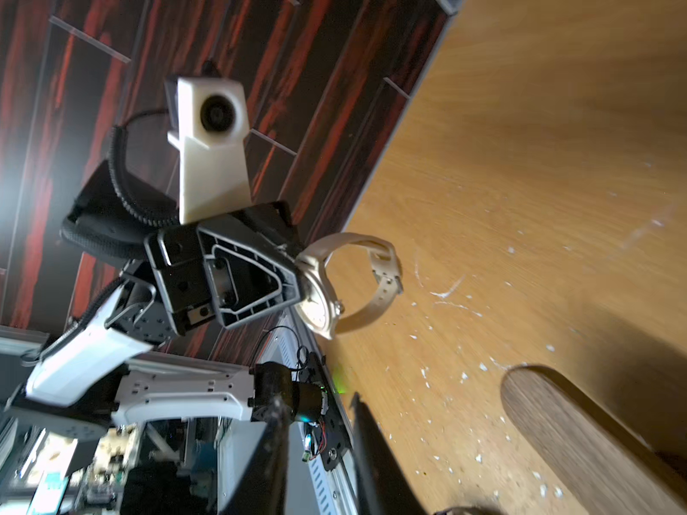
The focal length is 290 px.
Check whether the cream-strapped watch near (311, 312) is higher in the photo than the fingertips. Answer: Yes
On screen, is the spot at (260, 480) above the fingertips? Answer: No
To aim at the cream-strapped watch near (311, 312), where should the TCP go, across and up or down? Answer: 0.1cm to the left, 0.3cm up
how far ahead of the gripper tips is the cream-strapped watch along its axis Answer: Approx. 5.0cm
